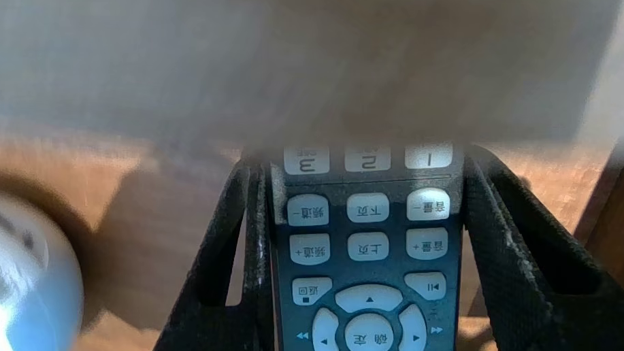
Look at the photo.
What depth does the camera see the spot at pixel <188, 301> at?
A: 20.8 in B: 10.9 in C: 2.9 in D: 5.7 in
C
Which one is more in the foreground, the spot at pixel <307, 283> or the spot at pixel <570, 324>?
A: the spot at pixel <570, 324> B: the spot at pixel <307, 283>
A
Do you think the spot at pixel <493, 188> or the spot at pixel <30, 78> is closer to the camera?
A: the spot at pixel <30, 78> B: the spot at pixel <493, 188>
B
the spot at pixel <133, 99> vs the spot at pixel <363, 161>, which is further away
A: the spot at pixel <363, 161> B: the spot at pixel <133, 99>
B
